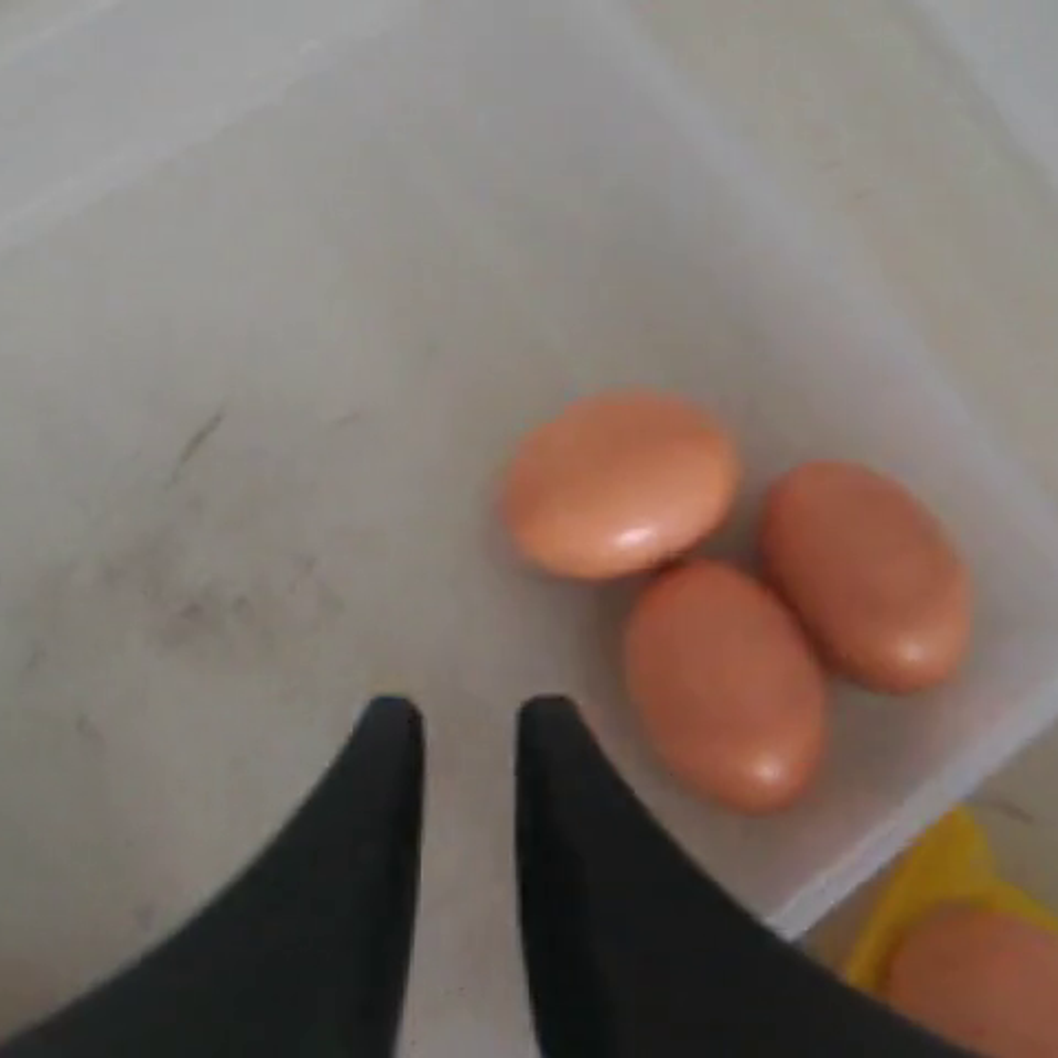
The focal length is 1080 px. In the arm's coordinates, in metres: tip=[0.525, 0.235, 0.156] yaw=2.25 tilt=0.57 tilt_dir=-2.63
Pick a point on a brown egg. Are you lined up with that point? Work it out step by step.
Brown egg: pixel (726, 684)
Spot straight below the gripper: (411, 738)
Offset right in the image ≈ 0.068 m
Offset up in the image ≈ 0.014 m
Image right, in the arm's axes = (cos(yaw), sin(yaw)) = (cos(2.25), sin(2.25)) = (-0.628, 0.778)
Image up, in the arm's axes = (-sin(yaw), cos(yaw)) = (-0.778, -0.628)
Move = offset right × image right + offset up × image up = 0.068 × (-0.628, 0.778) + 0.014 × (-0.778, -0.628) = (-0.054, 0.044) m
Goal = tip + move = (0.525, 0.235) + (-0.054, 0.044) = (0.471, 0.279) m
Distance to move = √((-0.054)² + 0.044²) = 0.070 m
Lined up (within 0.02 m)? 0.070 ≥ 0.02, so no
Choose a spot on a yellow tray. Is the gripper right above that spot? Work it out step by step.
Yellow tray: pixel (946, 869)
Spot straight below the gripper: (411, 738)
Offset right in the image ≈ 0.130 m
Offset up in the image ≈ -0.028 m
Image right, in the arm's axes = (cos(yaw), sin(yaw)) = (cos(2.25), sin(2.25)) = (-0.628, 0.778)
Image up, in the arm's axes = (-sin(yaw), cos(yaw)) = (-0.778, -0.628)
Move = offset right × image right + offset up × image up = 0.130 × (-0.628, 0.778) + (-0.028) × (-0.778, -0.628) = (-0.060, 0.119) m
Goal = tip + move = (0.525, 0.235) + (-0.060, 0.119) = (0.465, 0.354) m
Distance to move = √((-0.060)² + 0.119²) = 0.133 m
Lined up (within 0.02 m)? 0.133 ≥ 0.02, so no
